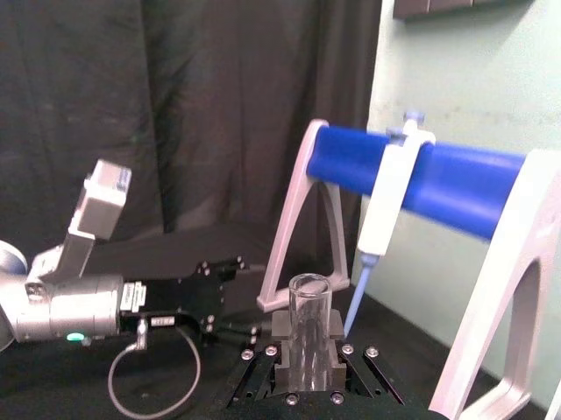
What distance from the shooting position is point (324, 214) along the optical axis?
36.17 inches

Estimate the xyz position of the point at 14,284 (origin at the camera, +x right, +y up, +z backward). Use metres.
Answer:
(-0.225, -0.063, -0.289)

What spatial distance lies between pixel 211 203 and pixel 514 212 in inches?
25.76

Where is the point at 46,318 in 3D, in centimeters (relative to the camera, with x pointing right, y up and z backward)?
(-19.8, -9.2, -29.1)

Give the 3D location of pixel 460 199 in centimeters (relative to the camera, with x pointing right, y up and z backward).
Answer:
(15.6, 1.0, -29.6)

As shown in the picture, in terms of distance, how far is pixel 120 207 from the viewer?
238 mm

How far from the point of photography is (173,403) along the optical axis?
1.180 feet

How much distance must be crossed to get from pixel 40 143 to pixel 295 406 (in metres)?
0.673

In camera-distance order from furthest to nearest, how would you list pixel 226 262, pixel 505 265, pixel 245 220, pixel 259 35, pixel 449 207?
pixel 245 220 → pixel 259 35 → pixel 226 262 → pixel 449 207 → pixel 505 265

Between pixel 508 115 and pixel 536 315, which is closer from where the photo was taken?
pixel 536 315

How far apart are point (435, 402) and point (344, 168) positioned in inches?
10.08

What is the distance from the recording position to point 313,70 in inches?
31.31

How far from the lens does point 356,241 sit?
3.124ft

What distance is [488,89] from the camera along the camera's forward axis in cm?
64.5

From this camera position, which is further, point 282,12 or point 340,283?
point 282,12

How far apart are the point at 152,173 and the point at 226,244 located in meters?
0.214

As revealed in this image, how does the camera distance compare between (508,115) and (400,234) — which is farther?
(400,234)

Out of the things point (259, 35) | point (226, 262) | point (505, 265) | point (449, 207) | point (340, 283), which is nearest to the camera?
point (505, 265)

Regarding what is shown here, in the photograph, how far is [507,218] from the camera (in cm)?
25.6

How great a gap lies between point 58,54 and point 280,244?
1.581 ft

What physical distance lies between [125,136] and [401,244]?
0.681 m

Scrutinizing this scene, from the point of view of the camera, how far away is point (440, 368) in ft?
1.424

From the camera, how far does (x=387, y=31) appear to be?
801 millimetres
